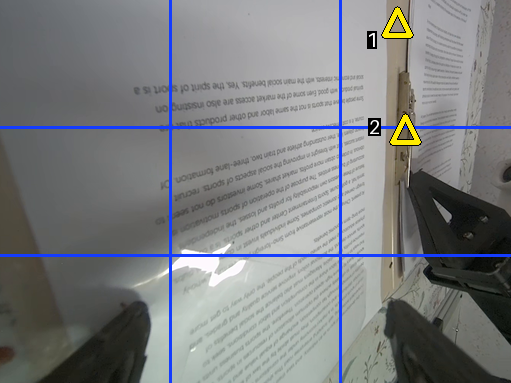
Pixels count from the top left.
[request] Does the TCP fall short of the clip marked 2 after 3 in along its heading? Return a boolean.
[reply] True
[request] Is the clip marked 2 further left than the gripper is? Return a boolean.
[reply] False
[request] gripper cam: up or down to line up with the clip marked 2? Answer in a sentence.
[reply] Head up to aim at the clip marked 2.
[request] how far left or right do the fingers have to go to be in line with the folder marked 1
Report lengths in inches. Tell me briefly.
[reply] Approximately 4.0 in to the right.
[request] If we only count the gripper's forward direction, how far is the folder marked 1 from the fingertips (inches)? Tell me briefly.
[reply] Something like 6.3 in.
